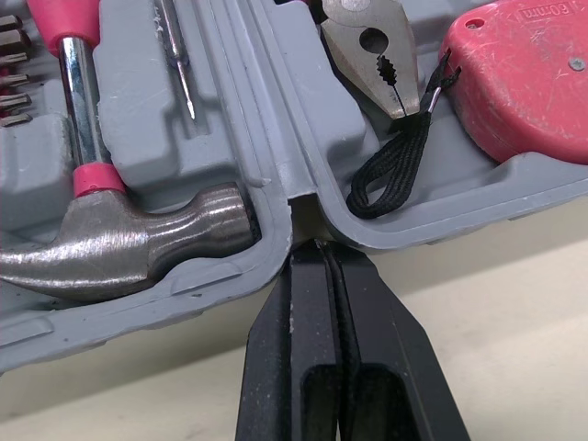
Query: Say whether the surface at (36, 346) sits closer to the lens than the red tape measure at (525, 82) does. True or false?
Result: true
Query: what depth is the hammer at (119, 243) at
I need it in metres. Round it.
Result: 0.09 metres
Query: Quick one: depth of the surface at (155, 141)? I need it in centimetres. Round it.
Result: 10 centimetres
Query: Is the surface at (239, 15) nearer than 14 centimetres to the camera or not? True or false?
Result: true
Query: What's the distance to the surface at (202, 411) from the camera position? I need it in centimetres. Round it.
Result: 10 centimetres
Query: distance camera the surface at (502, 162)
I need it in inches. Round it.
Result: 4 inches
